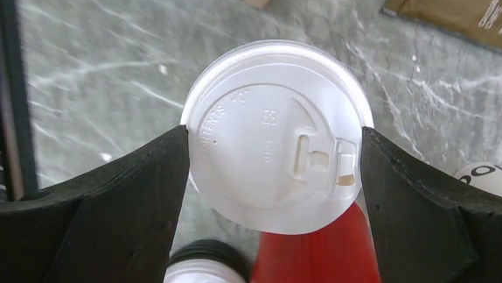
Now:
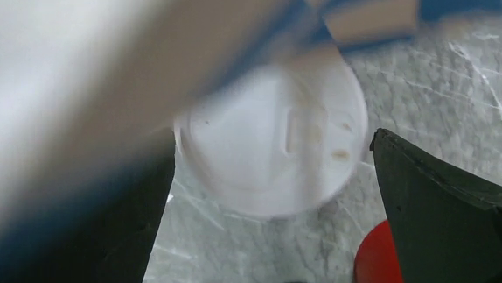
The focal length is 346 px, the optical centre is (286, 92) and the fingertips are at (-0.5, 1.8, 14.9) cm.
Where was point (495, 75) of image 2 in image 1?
[386, 74]
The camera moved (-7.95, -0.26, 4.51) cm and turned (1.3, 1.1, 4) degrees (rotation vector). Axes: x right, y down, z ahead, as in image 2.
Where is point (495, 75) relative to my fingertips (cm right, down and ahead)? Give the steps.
Match in image 1: (386, 74)
Lens distortion: small
Corrected for the turn = (386, 74) rotated by (-1.3, -1.1, -4) degrees = (378, 75)
Disparity in x = 378 - 495 = -117 px
Pixels from centre = 378 - 286 = 92 px
Depth = (focal length · move right - pixels from centre · move ahead) / disparity = (346 · (-7.95) - 92 · 4.51) / (-117) = (-2750.7 - 414.92) / (-117) = -3165.62 / (-117) = 27.1 cm
Right of the camera ≈ 16.6 cm
Down from the camera ≈ -1.3 cm
Offset = (right, down, depth) - fingertips = (16.6, -1.3, 27.1) - (-0.5, 1.8, 14.9) = (17.1, -3.1, 12.2) cm
Between the fingers? no
